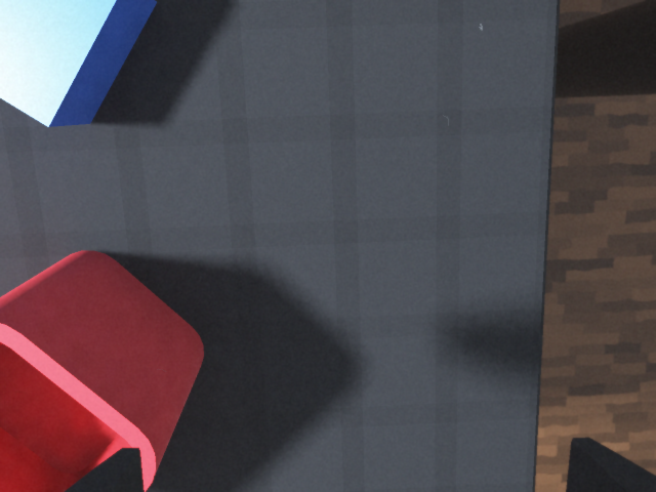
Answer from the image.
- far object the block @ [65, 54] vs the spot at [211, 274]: the spot at [211, 274]
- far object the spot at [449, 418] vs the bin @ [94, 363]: the spot at [449, 418]
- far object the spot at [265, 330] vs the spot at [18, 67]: the spot at [265, 330]
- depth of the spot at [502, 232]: 0.240 meters
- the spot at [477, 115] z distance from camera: 0.229 meters
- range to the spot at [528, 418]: 0.261 meters
